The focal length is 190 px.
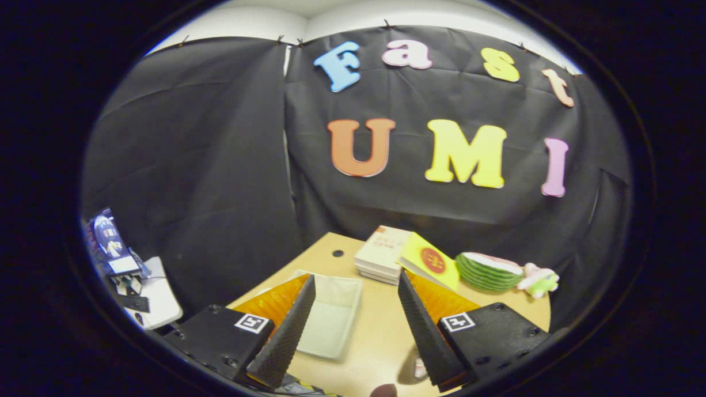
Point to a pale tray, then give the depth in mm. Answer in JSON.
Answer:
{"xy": [333, 314], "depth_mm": 472}

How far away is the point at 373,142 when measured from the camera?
0.856 m

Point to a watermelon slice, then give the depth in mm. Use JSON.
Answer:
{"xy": [489, 271], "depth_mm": 472}

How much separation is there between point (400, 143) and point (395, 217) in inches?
15.78

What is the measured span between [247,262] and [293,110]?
1.063 m

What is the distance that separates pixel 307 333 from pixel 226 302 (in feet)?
2.708

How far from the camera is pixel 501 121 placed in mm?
570

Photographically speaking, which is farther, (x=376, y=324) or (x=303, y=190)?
(x=303, y=190)

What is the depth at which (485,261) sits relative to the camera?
0.502 meters

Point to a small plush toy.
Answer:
(538, 280)

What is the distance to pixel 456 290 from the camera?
0.546 metres

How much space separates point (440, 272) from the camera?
555mm

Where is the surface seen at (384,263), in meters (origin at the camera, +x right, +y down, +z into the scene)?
(0.106, 0.244, 0.585)

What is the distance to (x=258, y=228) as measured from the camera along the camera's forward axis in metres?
0.976

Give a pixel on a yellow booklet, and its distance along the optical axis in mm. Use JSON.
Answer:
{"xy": [430, 260], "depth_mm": 591}

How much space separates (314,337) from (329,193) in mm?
806

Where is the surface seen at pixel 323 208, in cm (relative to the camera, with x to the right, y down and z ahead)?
(-17.5, 7.0, 110.5)

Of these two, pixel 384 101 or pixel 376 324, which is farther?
pixel 384 101

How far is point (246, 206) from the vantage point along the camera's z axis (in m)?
0.911

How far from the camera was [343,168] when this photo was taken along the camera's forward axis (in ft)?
3.151

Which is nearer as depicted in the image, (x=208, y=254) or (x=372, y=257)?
(x=372, y=257)
